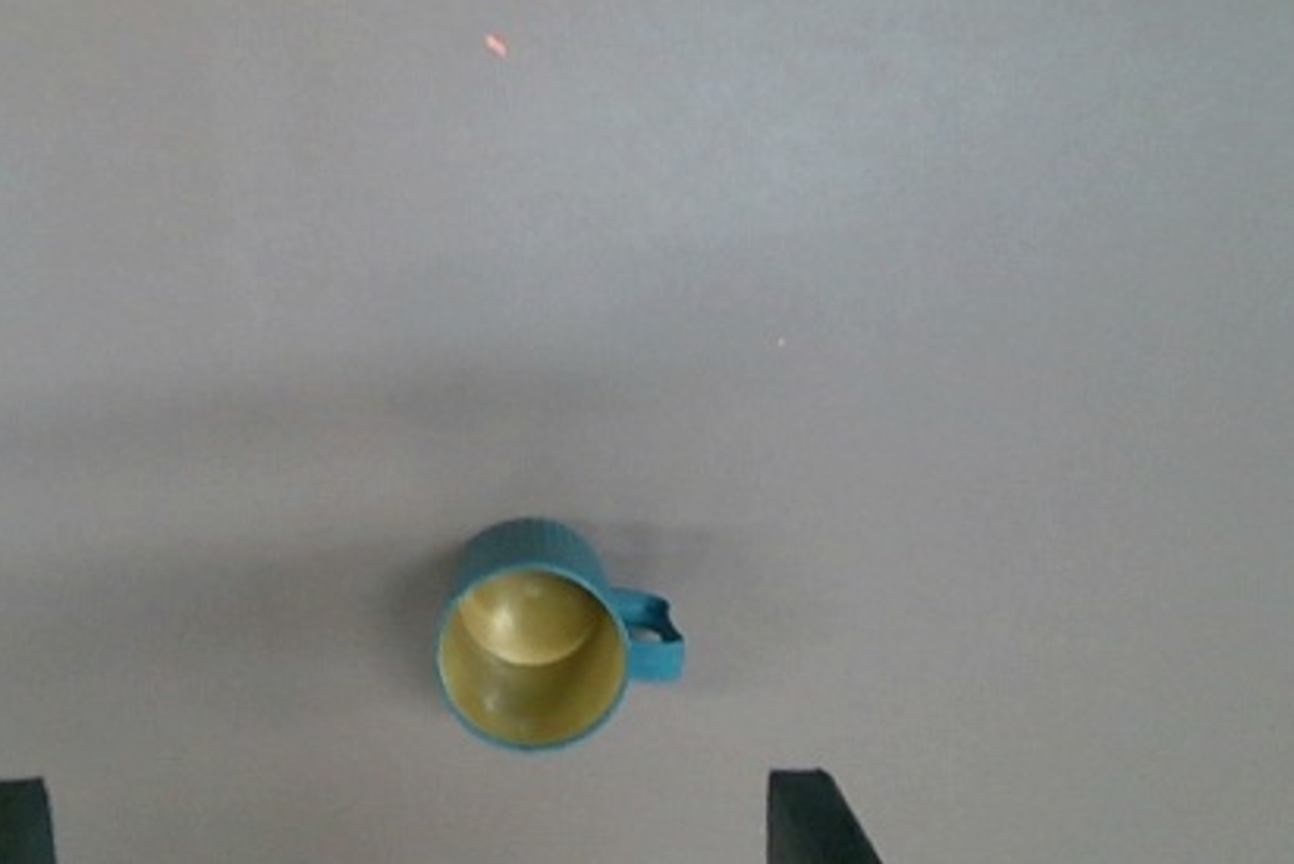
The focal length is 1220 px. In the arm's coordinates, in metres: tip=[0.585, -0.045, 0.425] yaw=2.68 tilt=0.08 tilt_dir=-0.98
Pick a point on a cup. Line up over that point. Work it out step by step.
Cup: at (541, 645)
Going straight down, the gripper lands at: (521, 409)
Error right in the image: about 0.009 m
Error up in the image: about -0.117 m
Image right, in the arm's axes = (cos(yaw), sin(yaw)) = (cos(2.68), sin(2.68)) = (-0.895, 0.445)
Image up, in the arm's axes = (-sin(yaw), cos(yaw)) = (-0.445, -0.895)
Move = error right * image right + error up * image up = 0.009 * (-0.895, 0.445) + (-0.117) * (-0.445, -0.895) = (0.044, 0.109) m
Target = tip + move = (0.585, -0.045) + (0.044, 0.109) = (0.629, 0.064) m
Distance to move = sqrt(0.044^2 + 0.109^2) = 0.118 m
Lined up before the move (within 0.02 m)? 0.118 >= 0.02, so no
